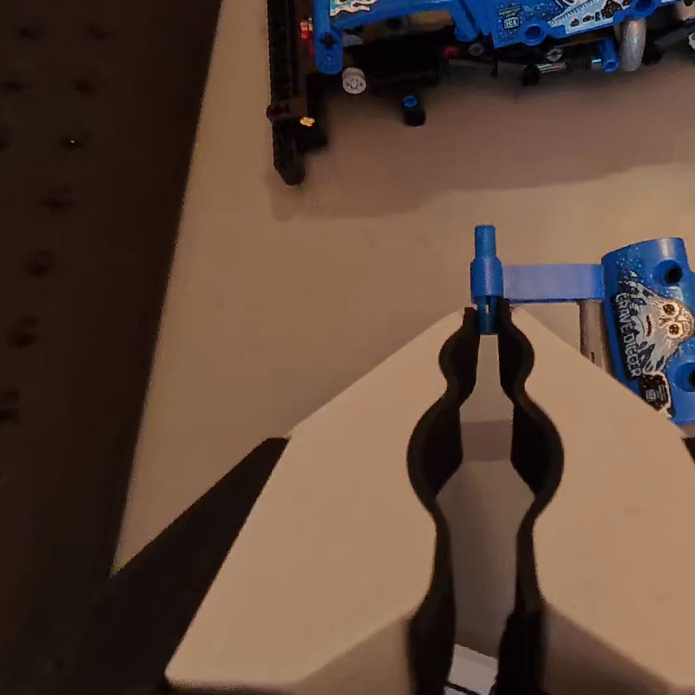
Report the depth difference of the spot at (337, 207) with respect to the spot at (646, 300). Answer: ~0.049 metres
Estimate the real-world distance between the spot at (584, 32) and the spot at (434, 466). Answer: ~0.153 metres
Which of these two is further from the camera: the spot at (408, 332), the spot at (249, 136)? Answer: the spot at (249, 136)
What is the distance between the camera and the spot at (434, 466)? Answer: ~0.100 metres
What's farther from the viewpoint: the spot at (584, 32) or the spot at (260, 692)? Answer: the spot at (584, 32)
